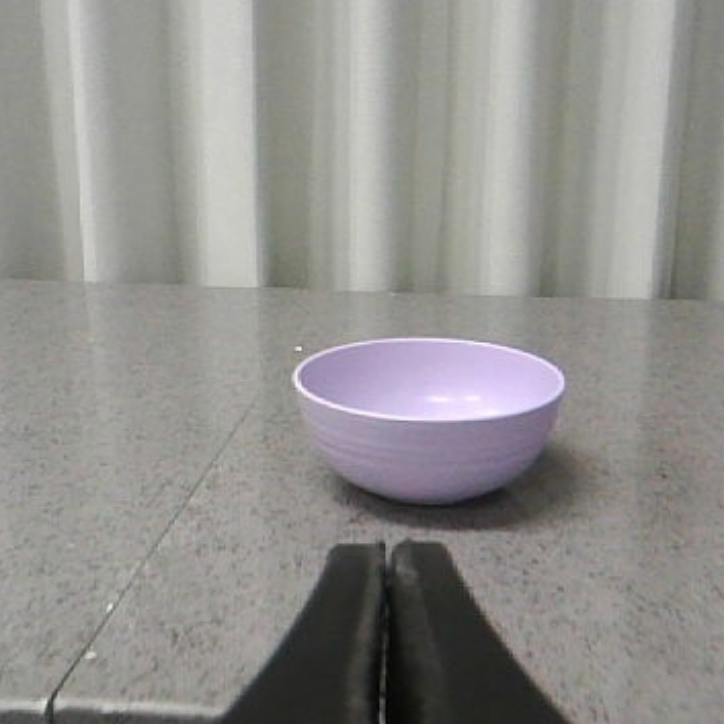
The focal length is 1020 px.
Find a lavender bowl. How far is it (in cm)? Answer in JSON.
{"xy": [425, 421], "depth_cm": 43.2}
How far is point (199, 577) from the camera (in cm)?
41.7
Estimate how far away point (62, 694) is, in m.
0.343
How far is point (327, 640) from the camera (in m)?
0.092
